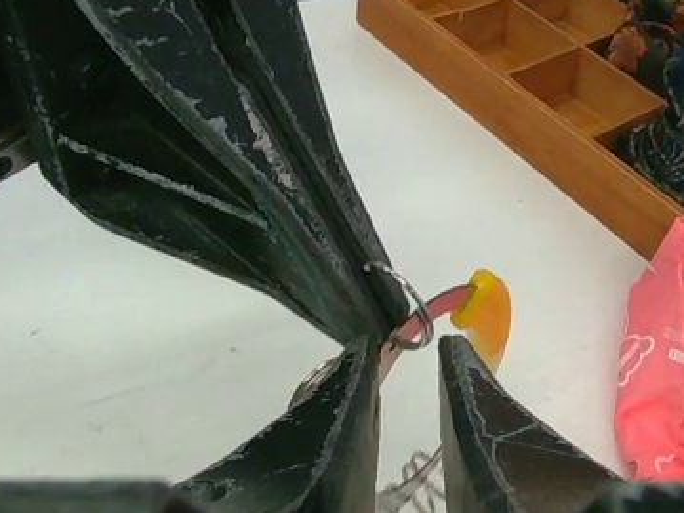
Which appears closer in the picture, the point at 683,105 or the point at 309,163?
the point at 309,163

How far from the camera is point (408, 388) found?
40.5 centimetres

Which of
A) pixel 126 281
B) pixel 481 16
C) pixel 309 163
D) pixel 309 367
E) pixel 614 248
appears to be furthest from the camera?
pixel 481 16

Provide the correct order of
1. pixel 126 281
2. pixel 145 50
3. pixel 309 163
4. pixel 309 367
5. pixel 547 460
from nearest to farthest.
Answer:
1. pixel 547 460
2. pixel 145 50
3. pixel 309 163
4. pixel 309 367
5. pixel 126 281

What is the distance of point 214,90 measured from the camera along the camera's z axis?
131 mm

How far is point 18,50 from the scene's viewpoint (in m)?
0.14

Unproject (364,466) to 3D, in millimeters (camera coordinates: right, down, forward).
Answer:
(3, 29, 102)

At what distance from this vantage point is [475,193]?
0.51m

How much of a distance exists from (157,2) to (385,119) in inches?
17.67

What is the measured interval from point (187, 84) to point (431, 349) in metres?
0.31

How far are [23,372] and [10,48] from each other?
11.81 inches

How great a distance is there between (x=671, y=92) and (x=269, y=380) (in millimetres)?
313

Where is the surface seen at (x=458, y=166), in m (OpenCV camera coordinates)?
(0.084, -0.064, 0.530)

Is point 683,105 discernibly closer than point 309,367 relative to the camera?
No

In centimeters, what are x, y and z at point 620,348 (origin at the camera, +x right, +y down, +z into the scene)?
(16.5, 5.4, 42.7)

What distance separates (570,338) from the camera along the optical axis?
43.2 cm

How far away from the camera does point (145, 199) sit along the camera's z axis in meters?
0.17

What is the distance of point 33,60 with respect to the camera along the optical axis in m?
0.14

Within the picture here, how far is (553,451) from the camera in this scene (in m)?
0.09

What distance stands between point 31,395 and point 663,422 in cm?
32.5

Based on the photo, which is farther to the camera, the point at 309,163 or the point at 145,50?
the point at 309,163

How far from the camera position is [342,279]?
5.90 inches

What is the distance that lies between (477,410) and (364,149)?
449mm
